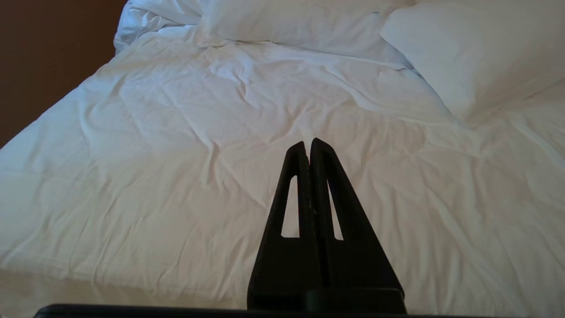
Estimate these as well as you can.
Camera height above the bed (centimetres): 40.5
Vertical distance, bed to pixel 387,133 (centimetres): 0.0
